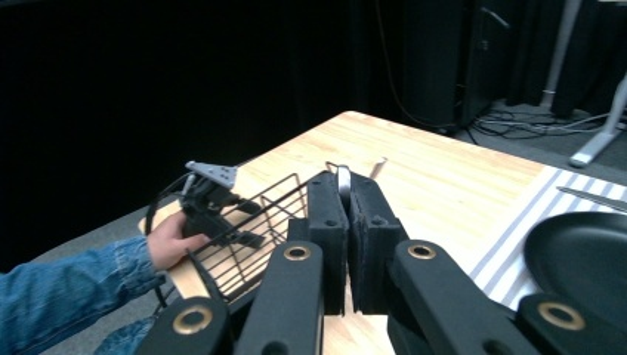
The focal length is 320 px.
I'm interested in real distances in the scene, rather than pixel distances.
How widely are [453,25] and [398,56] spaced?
0.964ft

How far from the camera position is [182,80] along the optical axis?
4.374 ft

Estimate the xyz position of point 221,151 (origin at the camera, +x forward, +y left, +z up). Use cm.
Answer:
(157.7, 45.1, 12.6)

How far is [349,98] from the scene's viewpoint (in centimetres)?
186.8

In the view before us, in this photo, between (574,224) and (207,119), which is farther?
(207,119)

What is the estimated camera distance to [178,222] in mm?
485

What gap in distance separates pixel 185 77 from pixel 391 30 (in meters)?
1.032

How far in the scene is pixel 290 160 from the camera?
27.95 inches

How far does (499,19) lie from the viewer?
59.16 inches

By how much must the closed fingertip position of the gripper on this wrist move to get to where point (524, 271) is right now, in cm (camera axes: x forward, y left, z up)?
(29.0, -25.8, -11.2)

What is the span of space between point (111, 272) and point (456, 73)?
5.593ft

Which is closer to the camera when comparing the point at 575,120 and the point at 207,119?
the point at 207,119

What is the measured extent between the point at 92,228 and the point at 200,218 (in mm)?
1224

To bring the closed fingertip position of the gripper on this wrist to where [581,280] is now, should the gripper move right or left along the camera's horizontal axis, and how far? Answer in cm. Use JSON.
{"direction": "right", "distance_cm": 30.6}

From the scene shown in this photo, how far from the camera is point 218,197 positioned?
1.549ft

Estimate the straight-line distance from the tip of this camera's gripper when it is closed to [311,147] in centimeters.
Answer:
63.9

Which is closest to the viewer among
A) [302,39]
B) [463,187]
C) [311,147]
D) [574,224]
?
[574,224]

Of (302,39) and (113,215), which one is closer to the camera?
(113,215)

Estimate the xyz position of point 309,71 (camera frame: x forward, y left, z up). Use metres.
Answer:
(1.693, 0.017, 0.556)

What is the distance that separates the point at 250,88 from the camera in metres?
1.529

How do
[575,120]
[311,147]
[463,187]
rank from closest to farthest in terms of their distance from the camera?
[463,187], [311,147], [575,120]

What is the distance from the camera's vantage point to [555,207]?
0.482m

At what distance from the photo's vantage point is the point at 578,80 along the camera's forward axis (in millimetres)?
1732

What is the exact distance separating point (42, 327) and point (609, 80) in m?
2.426

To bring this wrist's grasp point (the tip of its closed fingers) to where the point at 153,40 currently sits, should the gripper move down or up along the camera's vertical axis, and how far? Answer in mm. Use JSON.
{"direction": "up", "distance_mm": 526}

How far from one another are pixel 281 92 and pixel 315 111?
25.7cm

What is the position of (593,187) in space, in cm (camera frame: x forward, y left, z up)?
(50.8, -44.7, -1.6)
